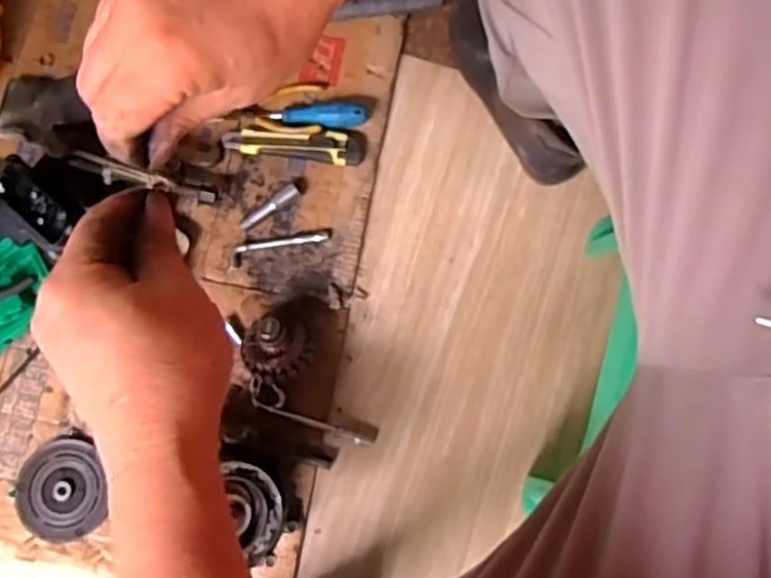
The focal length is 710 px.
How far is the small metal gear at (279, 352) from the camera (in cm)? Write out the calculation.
Endpoints: (239, 348), (310, 348)
Actual span: about 7.4 cm
Span in the image = 310 - 239 = 71 px
Distance = focal length * actual span / span in the image = 710 * 7.4 / 71 = 74.0 cm
